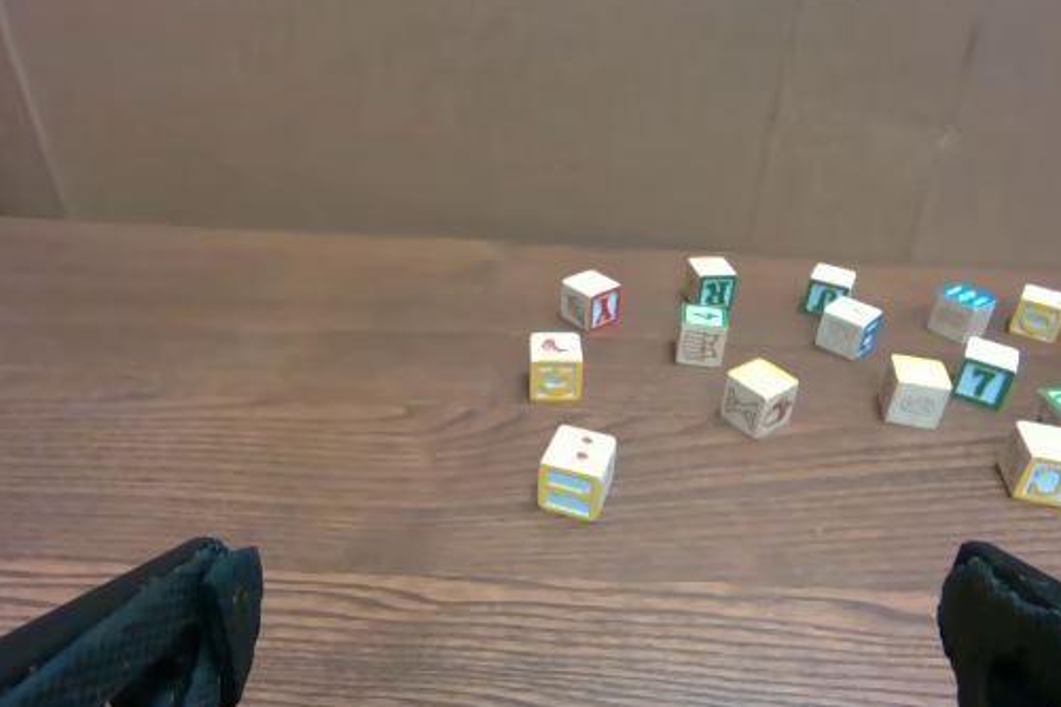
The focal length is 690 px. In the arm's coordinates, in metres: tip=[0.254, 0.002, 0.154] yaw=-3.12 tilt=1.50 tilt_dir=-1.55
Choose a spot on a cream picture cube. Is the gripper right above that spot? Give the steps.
Cream picture cube: at (918, 386)
Where the gripper would land: below the picture
Offset right in the picture ≈ 0.207 m
Offset up in the picture ≈ 0.265 m
Picture right, in the arm's axes = (cos(yaw), sin(yaw)) = (cos(-3.12), sin(-3.12)) = (-1.000, -0.022)
Picture up, in the arm's axes = (-sin(yaw), cos(yaw)) = (0.022, -1.000)
Move = offset right · picture right + offset up · picture up = 0.207 · (-1.000, -0.022) + 0.265 · (0.022, -1.000) = (-0.201, -0.270) m
New position = tip + move = (0.254, 0.002) + (-0.201, -0.270) = (0.053, -0.268) m
Distance to move = √((-0.201)² + (-0.270)²) = 0.337 m
Lined up (within 0.02 m)? 0.337 ≥ 0.02, so no
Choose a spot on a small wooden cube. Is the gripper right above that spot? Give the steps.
Small wooden cube: at (763, 388)
Where the gripper would land: below the picture
Offset right in the picture ≈ 0.114 m
Offset up in the picture ≈ 0.254 m
Picture right, in the arm's axes = (cos(yaw), sin(yaw)) = (cos(-3.12), sin(-3.12)) = (-1.000, -0.022)
Picture up, in the arm's axes = (-sin(yaw), cos(yaw)) = (0.022, -1.000)
Move = offset right · picture right + offset up · picture up = 0.114 · (-1.000, -0.022) + 0.254 · (0.022, -1.000) = (-0.108, -0.257) m
New position = tip + move = (0.254, 0.002) + (-0.108, -0.257) = (0.146, -0.255) m
Distance to move = √((-0.108)² + (-0.257)²) = 0.279 m
Lined up (within 0.02 m)? 0.279 ≥ 0.02, so no
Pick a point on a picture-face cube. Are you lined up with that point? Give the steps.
Picture-face cube: at (579, 456)
Where the gripper would land: below the picture
Offset right in the picture ≈ 0.011 m
Offset up in the picture ≈ 0.189 m
Picture right, in the arm's axes = (cos(yaw), sin(yaw)) = (cos(-3.12), sin(-3.12)) = (-1.000, -0.022)
Picture up, in the arm's axes = (-sin(yaw), cos(yaw)) = (0.022, -1.000)
Move = offset right · picture right + offset up · picture up = 0.011 · (-1.000, -0.022) + 0.189 · (0.022, -1.000) = (-0.007, -0.189) m
New position = tip + move = (0.254, 0.002) + (-0.007, -0.189) = (0.247, -0.187) m
Distance to move = √((-0.007)² + (-0.189)²) = 0.189 m
Lined up (within 0.02 m)? 0.189 ≥ 0.02, so no
